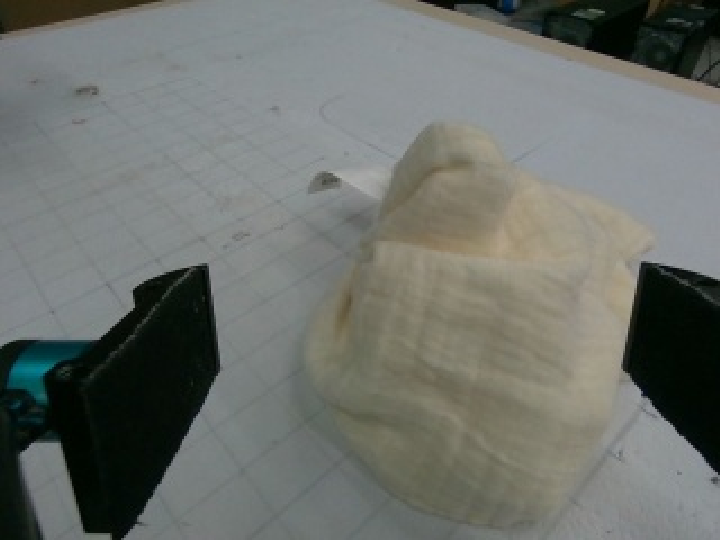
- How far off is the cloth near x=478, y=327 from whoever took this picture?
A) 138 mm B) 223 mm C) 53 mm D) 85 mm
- A) 138 mm
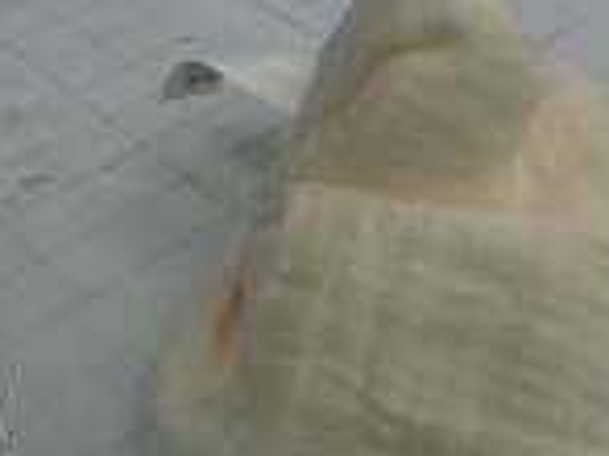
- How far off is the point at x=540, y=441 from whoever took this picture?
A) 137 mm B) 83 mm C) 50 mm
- A) 137 mm
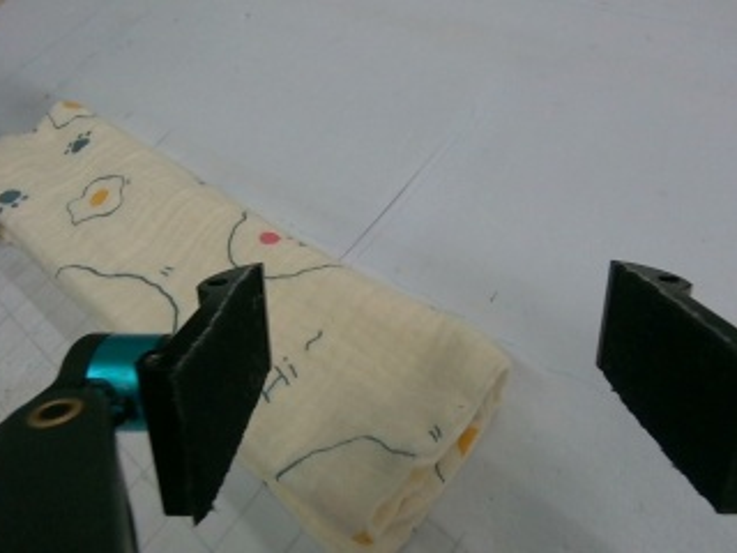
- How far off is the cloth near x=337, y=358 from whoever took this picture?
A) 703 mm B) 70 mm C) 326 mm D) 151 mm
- D) 151 mm
